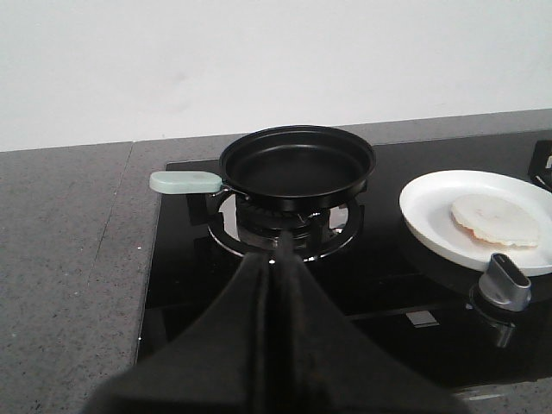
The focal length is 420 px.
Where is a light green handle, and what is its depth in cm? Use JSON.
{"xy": [183, 181], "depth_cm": 36.4}
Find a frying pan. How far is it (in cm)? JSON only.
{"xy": [297, 165], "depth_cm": 50.1}
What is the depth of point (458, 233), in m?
0.46
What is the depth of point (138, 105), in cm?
68.3
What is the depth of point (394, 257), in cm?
43.7
